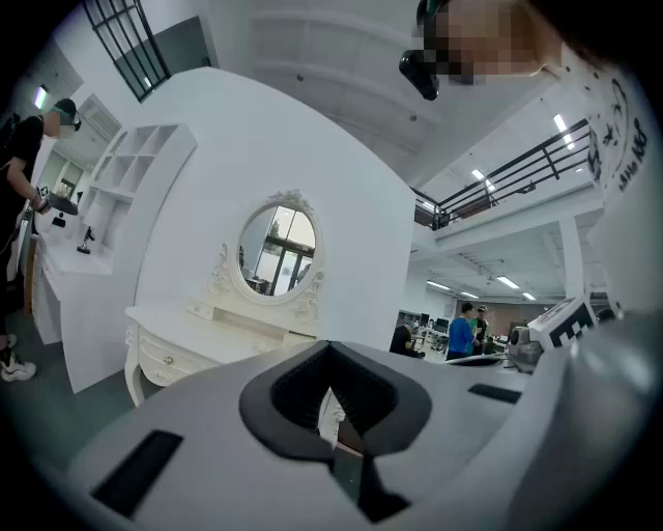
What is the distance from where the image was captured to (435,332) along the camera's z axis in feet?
17.06

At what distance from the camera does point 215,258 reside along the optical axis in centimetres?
78.2

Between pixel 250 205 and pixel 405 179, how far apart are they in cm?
449.9

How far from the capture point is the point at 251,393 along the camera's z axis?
45mm

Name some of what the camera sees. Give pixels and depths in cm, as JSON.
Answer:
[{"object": "table", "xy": [197, 331], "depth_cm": 50.5}]

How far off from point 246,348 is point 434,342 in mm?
7139

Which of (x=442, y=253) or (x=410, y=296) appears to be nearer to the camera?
(x=442, y=253)

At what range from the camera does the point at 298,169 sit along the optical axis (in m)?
0.95

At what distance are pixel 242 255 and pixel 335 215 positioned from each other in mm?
618

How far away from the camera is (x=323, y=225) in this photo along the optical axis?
0.95 metres

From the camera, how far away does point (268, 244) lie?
892 millimetres

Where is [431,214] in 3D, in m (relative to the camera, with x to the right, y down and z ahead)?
(2.437, -1.259, 3.325)

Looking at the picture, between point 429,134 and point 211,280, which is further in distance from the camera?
point 429,134

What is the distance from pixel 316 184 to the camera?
96.3cm

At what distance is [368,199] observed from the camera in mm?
1050

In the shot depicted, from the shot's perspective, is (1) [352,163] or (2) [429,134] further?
(2) [429,134]

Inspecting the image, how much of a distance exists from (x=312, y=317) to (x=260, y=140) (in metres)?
1.28

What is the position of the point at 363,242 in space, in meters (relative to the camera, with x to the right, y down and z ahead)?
(0.209, -0.155, 1.004)
